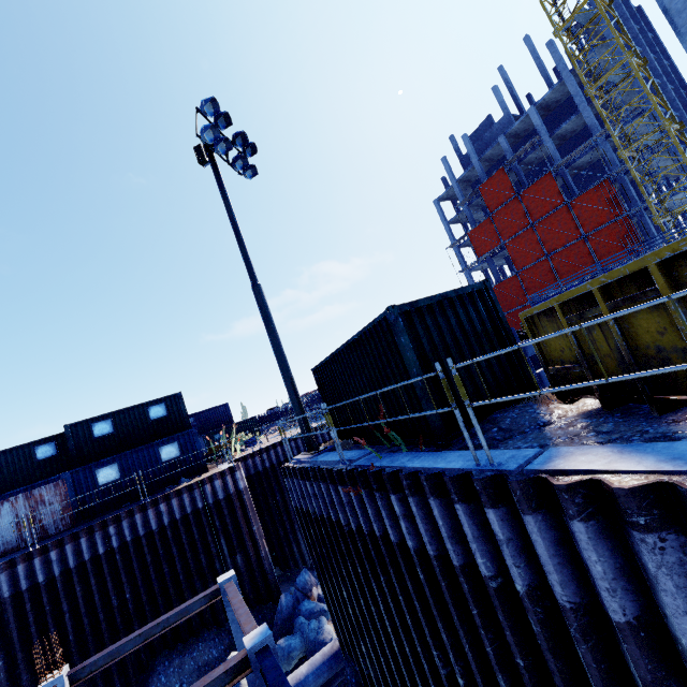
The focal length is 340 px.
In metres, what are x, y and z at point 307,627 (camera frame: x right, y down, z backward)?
(-1.45, 11.42, -13.82)

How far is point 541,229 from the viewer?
38375 mm

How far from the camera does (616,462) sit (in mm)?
3129

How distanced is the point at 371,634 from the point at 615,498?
7.81 m

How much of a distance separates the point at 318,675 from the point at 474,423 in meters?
10.7

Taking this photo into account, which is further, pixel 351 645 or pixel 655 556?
pixel 351 645

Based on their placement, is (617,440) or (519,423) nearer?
(617,440)

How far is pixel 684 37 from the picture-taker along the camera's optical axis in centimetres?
1220

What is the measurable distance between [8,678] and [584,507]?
2008cm

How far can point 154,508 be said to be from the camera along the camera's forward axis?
15781 mm

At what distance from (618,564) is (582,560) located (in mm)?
380

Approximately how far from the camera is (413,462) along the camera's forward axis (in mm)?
5637

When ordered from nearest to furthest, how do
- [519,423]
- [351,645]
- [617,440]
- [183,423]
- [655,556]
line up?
[655,556] → [617,440] → [519,423] → [351,645] → [183,423]

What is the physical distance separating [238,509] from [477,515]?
15.9 meters

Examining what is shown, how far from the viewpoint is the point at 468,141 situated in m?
45.3

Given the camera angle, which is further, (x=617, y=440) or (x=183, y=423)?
(x=183, y=423)

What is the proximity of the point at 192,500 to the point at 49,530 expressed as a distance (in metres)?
6.33

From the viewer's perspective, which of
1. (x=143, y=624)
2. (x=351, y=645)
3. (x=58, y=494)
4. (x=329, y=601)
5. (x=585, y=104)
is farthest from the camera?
(x=585, y=104)

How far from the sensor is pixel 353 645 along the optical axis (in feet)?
30.3

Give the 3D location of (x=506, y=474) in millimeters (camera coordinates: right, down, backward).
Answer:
(1796, 1452, -3793)

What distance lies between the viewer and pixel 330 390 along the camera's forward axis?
10.5 m

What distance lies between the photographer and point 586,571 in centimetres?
329

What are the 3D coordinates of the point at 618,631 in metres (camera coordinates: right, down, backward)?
(2.42, 2.53, -3.02)
